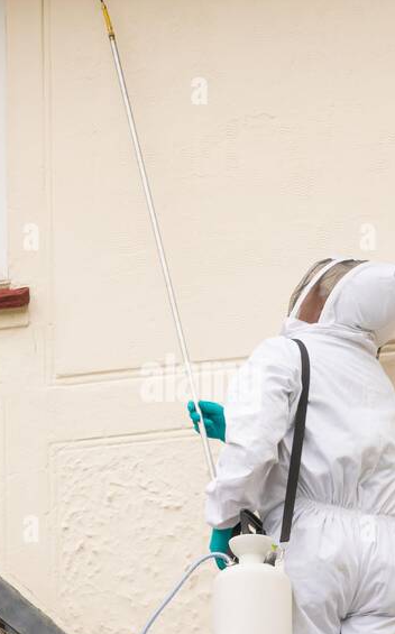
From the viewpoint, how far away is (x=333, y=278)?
15.7 meters

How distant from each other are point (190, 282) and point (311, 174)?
619 millimetres

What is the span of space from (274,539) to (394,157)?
2.26 metres

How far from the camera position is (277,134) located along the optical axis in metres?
16.9

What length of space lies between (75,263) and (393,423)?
7.28 ft

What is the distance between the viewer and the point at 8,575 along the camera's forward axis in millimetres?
16595

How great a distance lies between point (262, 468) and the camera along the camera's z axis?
1459cm

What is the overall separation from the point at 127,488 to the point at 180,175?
1.33m

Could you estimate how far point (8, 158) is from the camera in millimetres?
17556

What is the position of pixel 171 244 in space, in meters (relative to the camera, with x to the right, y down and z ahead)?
(-0.10, -0.28, 16.96)

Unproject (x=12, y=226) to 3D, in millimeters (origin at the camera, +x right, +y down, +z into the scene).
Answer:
(-726, -357, 17376)

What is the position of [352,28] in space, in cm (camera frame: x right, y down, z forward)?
(60, -110, 1694)

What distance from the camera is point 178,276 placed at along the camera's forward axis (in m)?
16.9

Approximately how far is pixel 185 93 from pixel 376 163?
0.99 meters

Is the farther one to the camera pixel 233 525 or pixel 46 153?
pixel 46 153

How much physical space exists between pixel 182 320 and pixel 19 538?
103 centimetres

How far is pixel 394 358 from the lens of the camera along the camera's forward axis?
16.1 m

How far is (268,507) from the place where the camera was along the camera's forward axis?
15.0m

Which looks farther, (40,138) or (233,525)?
(40,138)

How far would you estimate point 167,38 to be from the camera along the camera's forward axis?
57.0ft
